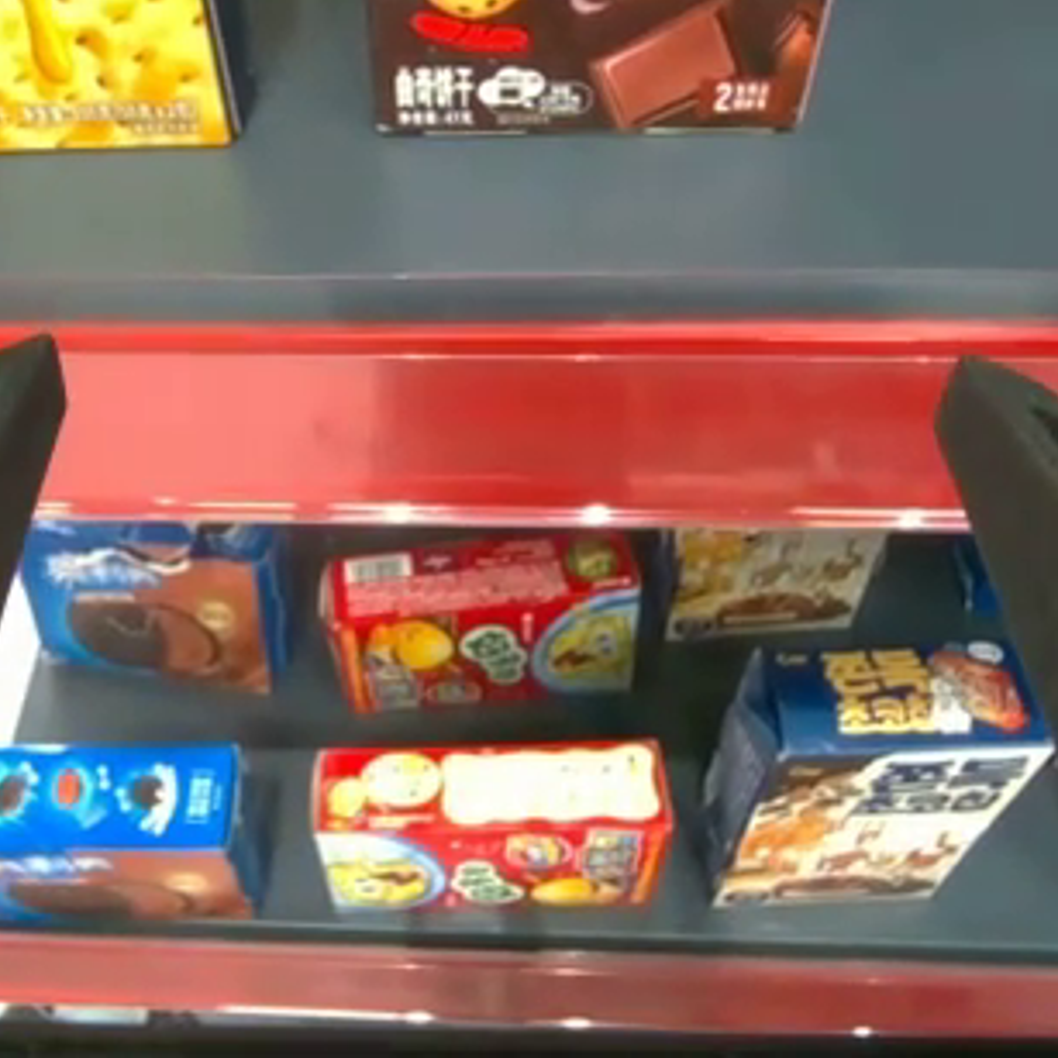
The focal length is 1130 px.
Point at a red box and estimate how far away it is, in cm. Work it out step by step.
Pixel: (473, 622)
Endpoints: (330, 635), (639, 608)
Apparent size = √((639 − 330)² + (635 − 608)²) = 310 px
True size ≈ 13.8 cm
Distance = focal length × true size ÷ apparent size = 1130 × 13.8 ÷ 310 = 50.3 cm
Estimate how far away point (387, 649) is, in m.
0.514
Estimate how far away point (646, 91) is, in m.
0.220
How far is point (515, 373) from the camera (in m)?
0.197
